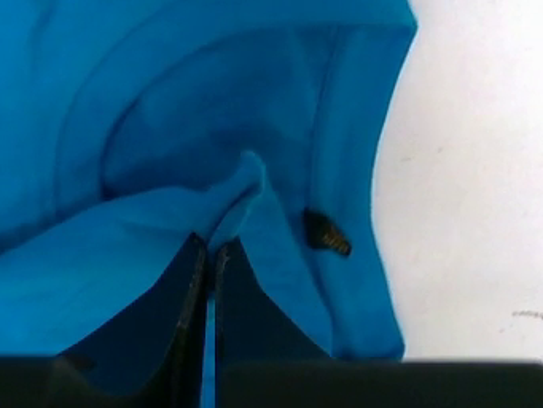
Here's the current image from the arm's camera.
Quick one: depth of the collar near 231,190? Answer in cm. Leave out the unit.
19
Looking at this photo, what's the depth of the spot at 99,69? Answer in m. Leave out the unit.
0.18
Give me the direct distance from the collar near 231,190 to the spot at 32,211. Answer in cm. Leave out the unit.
7
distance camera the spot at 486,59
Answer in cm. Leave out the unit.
20
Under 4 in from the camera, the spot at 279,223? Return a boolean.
False
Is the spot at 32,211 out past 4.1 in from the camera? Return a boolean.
True
